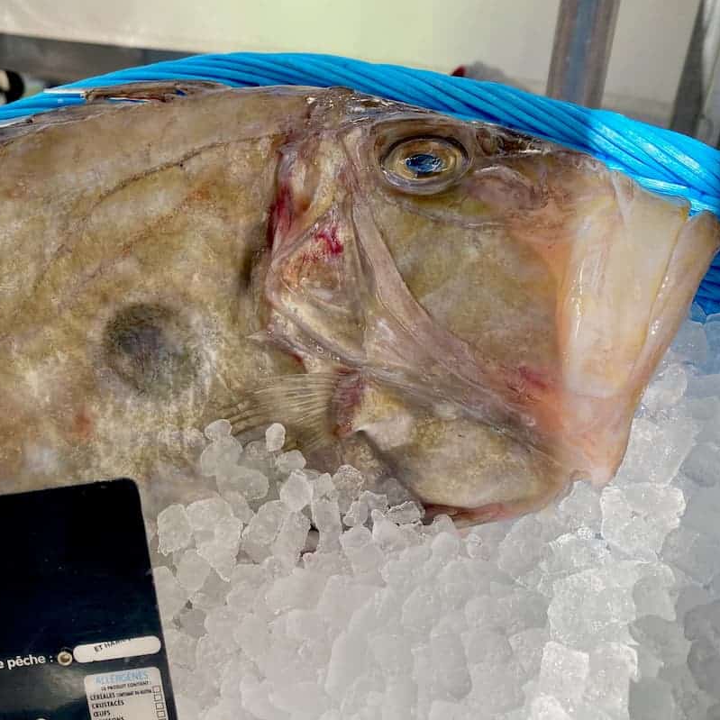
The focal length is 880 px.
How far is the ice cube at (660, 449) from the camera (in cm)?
29.0
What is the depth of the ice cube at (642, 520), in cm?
27.0
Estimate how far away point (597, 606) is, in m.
0.25
